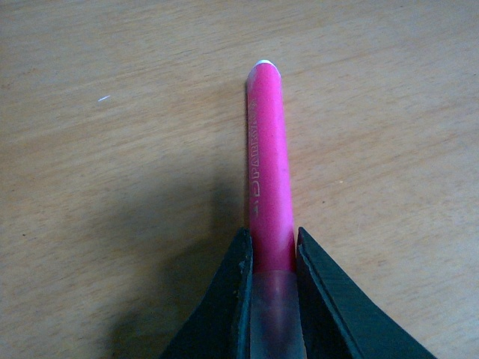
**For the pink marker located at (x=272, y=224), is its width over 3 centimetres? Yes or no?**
No.

